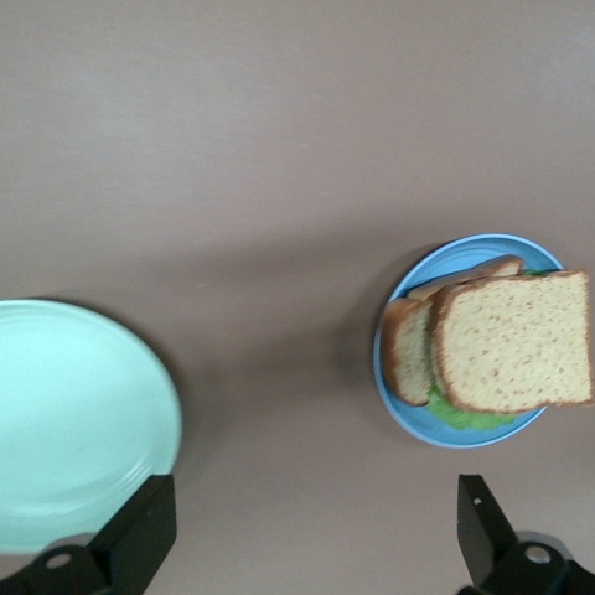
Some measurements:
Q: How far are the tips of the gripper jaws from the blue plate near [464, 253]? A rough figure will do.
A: 29 cm
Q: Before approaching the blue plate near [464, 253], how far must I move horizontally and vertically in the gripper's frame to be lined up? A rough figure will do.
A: 11 cm to the right, 8 cm up
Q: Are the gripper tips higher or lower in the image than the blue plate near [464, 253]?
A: lower
